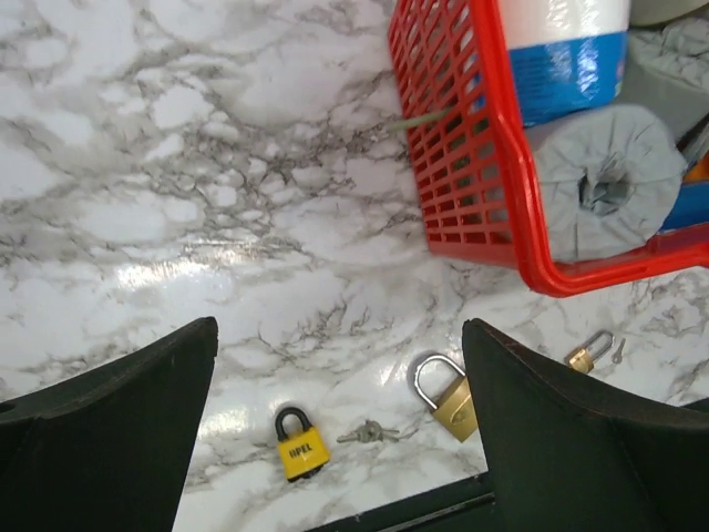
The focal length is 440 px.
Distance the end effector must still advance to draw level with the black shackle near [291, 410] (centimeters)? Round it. 9 cm
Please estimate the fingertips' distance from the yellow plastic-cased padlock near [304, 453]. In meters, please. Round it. 0.32 m
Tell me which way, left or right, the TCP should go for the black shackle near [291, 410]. Left
